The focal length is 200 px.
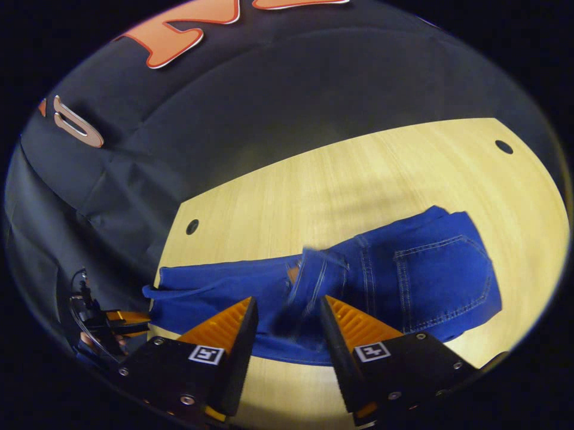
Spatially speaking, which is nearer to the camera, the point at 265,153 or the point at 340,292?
the point at 340,292

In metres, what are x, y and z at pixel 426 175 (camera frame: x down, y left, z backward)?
(-0.084, -0.258, -0.279)

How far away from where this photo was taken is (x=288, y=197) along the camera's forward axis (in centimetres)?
39.3

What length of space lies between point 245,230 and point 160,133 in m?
0.32

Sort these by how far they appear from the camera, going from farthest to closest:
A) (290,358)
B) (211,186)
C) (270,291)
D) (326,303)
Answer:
1. (211,186)
2. (270,291)
3. (290,358)
4. (326,303)

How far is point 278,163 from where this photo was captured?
0.48 m

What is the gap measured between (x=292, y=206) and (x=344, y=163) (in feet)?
0.51

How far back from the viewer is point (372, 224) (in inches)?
10.83

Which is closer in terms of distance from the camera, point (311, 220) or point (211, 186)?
point (311, 220)

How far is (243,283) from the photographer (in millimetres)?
293

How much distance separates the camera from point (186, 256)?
17.61 inches

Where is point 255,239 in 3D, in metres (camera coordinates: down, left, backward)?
(0.055, 0.062, -0.366)

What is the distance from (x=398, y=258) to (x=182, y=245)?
0.52 metres

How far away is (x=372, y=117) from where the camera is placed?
323 millimetres

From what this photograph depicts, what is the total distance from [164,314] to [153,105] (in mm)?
513

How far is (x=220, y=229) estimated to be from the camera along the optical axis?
0.44 meters

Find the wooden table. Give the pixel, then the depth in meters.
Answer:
(353,173), 0.356 meters

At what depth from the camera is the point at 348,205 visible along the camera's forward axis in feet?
1.04

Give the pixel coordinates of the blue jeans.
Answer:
[425, 275]
